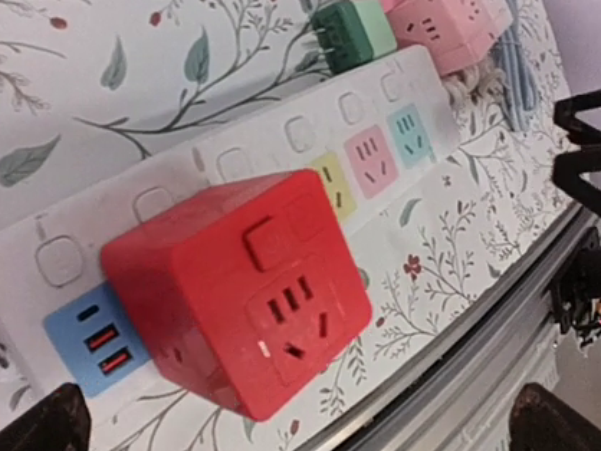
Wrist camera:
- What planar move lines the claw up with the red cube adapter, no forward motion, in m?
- Jog 0.016 metres to the left and 0.002 metres up.
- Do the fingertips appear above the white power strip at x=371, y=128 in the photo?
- No.
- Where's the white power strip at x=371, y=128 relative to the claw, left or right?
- My answer: right.
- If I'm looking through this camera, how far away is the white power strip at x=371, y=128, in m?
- Roughly 0.271 metres.
